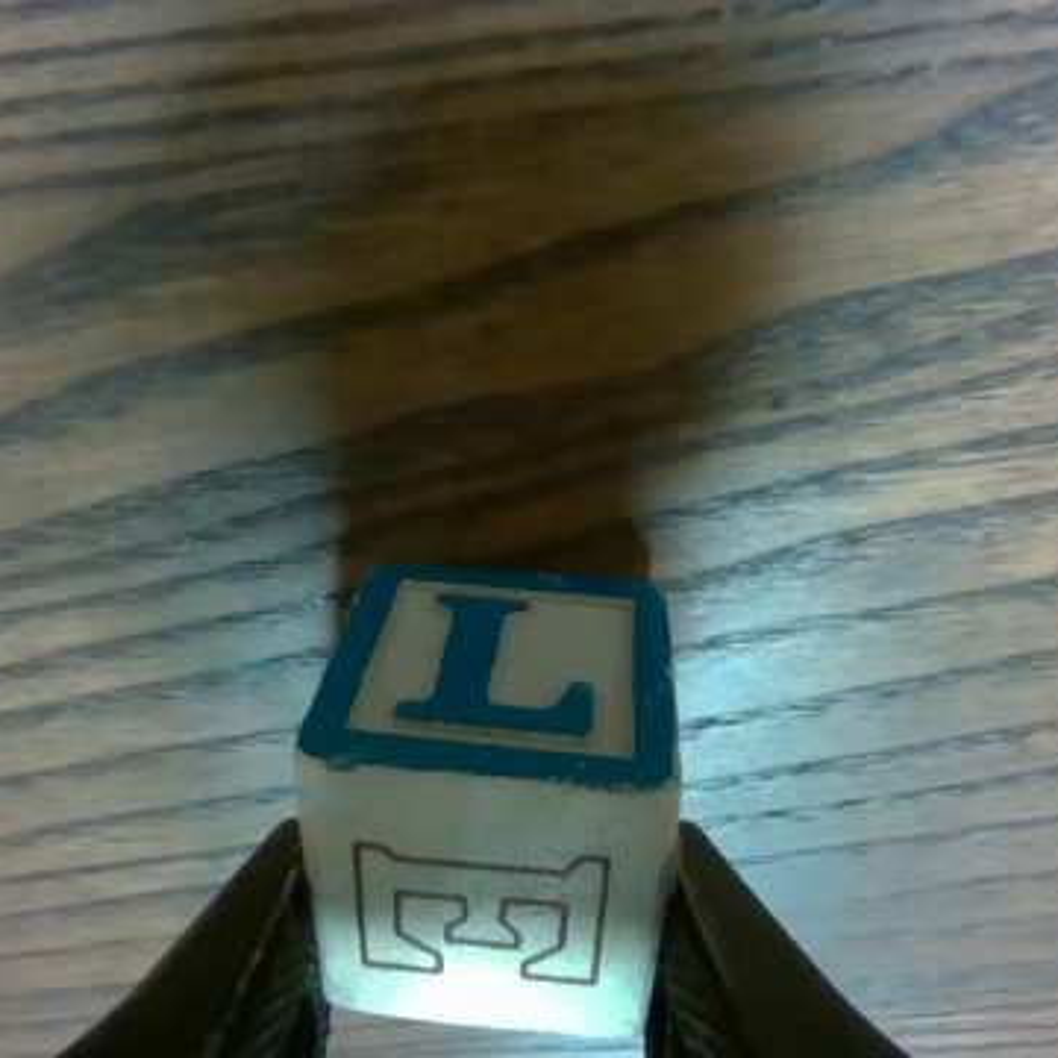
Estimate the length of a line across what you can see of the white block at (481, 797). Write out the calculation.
Real span ≈ 3.0 cm
Edge pixels: (298, 781), (676, 814)
Apparent span = √((676 − 298)² + (814 − 781)²) = 379 px
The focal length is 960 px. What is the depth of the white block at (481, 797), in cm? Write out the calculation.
Distance = focal length × real span / apparent span = 960 × 3.0 / 379 = 7.6 cm
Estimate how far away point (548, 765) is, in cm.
7.4
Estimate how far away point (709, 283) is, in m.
0.08
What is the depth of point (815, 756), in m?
0.11
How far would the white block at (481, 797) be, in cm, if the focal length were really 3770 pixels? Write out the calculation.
Distance = focal length × real span / apparent span = 3770 × 3.0 / 379 = 29.8 cm
